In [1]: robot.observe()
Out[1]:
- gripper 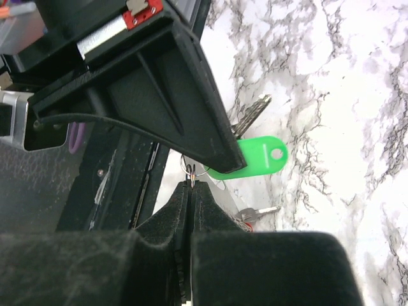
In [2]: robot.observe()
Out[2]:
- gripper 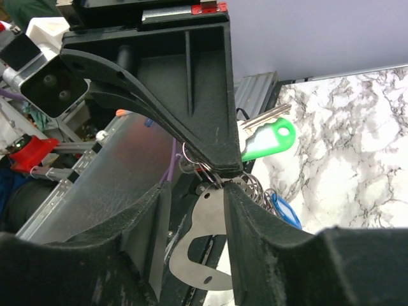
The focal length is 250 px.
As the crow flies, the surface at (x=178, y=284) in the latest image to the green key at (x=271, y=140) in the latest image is 32.5 cm.
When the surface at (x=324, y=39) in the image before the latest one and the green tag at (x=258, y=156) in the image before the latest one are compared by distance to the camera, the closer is the green tag at (x=258, y=156) in the image before the latest one.
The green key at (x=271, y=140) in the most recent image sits 13.1 cm from the camera.
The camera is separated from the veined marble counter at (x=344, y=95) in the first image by 34.5 cm.
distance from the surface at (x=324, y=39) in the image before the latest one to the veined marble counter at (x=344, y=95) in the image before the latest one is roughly 10.7 cm
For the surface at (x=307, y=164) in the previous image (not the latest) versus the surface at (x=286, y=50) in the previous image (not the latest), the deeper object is the surface at (x=286, y=50) in the previous image (not the latest).
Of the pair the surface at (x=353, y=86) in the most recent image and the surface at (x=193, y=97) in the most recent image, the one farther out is the surface at (x=353, y=86) in the most recent image.
